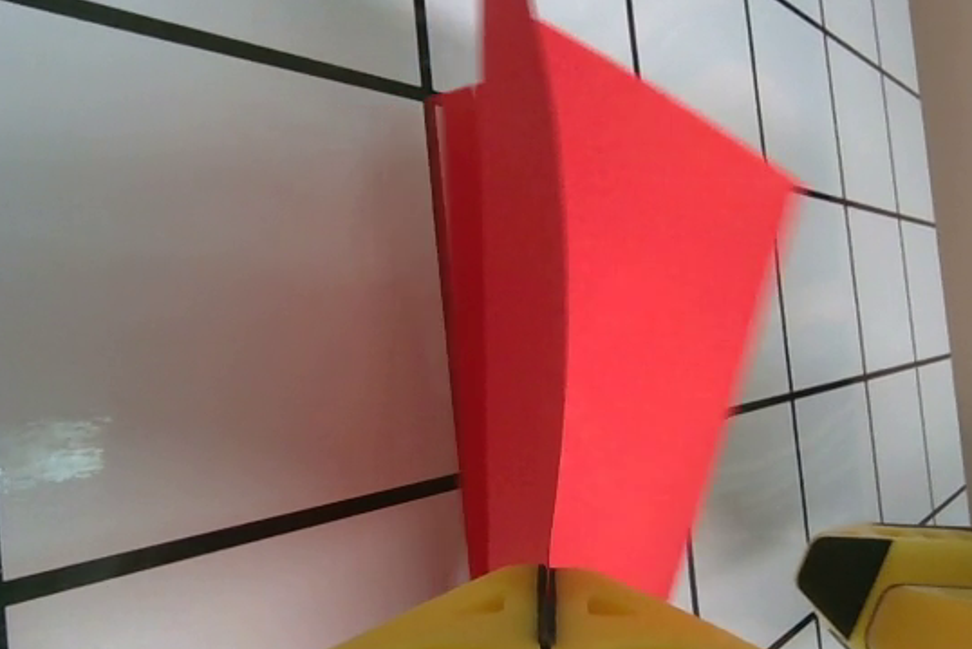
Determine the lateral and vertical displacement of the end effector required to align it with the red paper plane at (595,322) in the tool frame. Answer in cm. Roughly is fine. Right 1 cm; up 2 cm
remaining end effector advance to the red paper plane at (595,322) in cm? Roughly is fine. ~4 cm
